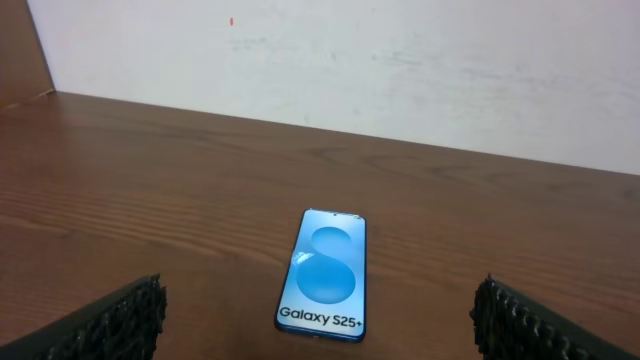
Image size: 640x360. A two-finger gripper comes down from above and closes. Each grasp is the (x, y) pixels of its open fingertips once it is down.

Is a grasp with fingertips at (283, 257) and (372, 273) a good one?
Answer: Yes

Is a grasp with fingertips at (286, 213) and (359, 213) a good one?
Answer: No

